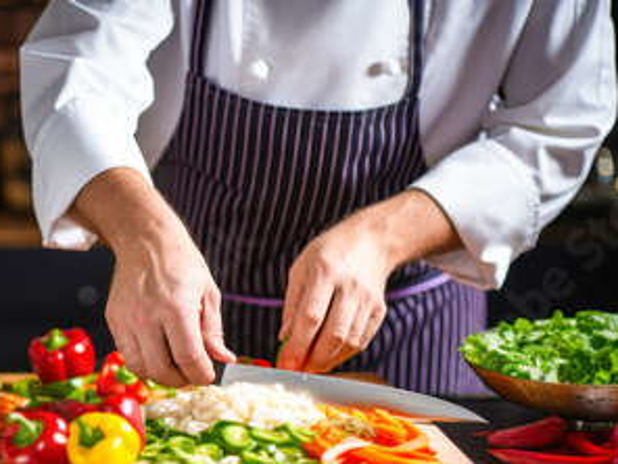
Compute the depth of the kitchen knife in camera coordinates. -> The camera is 118.4 cm from the kitchen knife.
